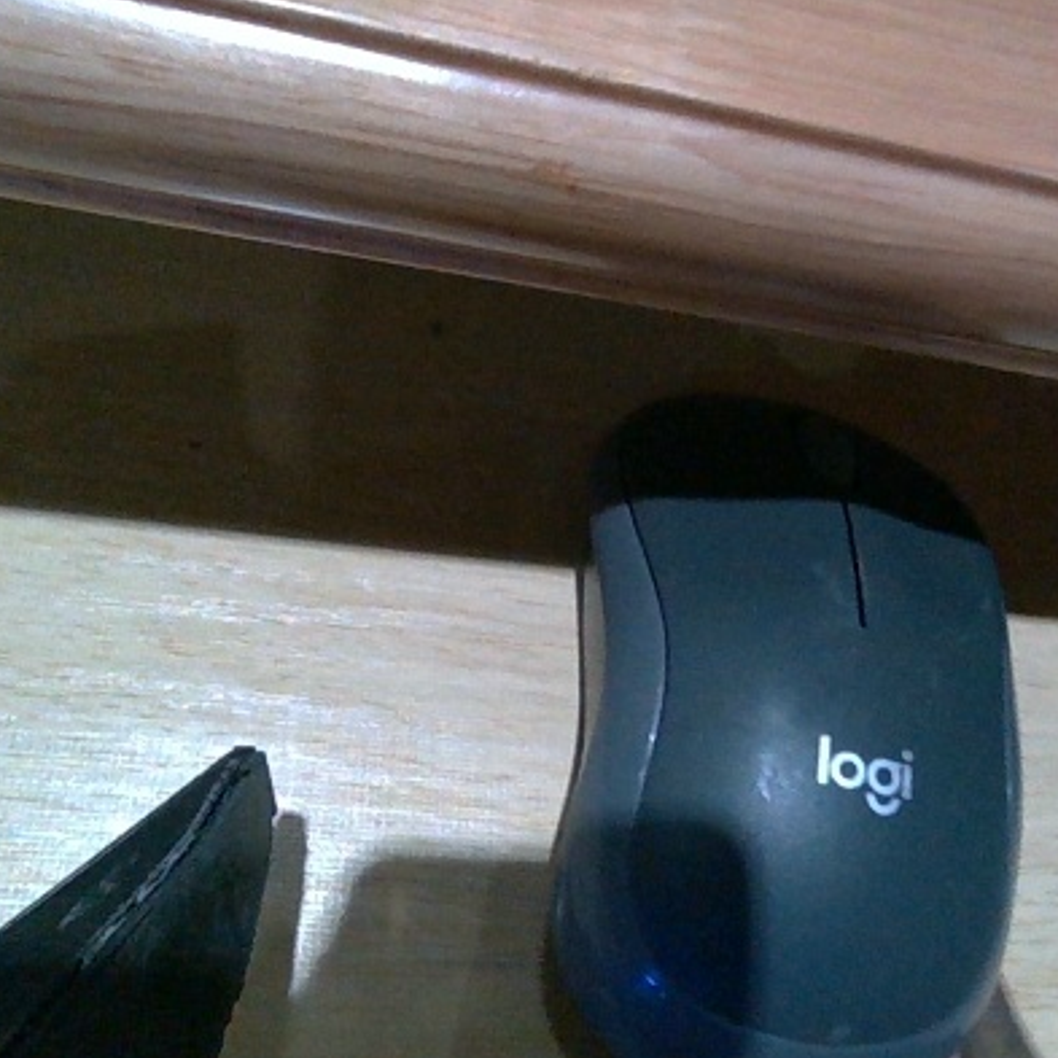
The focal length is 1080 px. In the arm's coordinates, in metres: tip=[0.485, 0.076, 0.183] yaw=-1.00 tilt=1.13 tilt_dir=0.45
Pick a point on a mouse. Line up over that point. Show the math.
Mouse: pixel (787, 784)
Spot straight below the gripper: (651, 841)
Offset right in the image ≈ 0.014 m
Offset up in the image ≈ 0.007 m
Image right, in the arm's axes = (cos(yaw), sin(yaw)) = (cos(-1.00), sin(-1.00)) = (0.540, -0.841)
Image up, in the arm's axes = (-sin(yaw), cos(yaw)) = (0.841, 0.540)
Move = offset right × image right + offset up × image up = 0.014 × (0.540, -0.841) + 0.007 × (0.841, 0.540) = (0.013, -0.008) m
Goal = tip + move = (0.485, 0.076) + (0.013, -0.008) = (0.498, 0.068) m
Length of the move = √(0.013² + (-0.008)²) = 0.015 m
Lined up to begin with (within 0.02 m)? 0.015 < 0.02, so yes
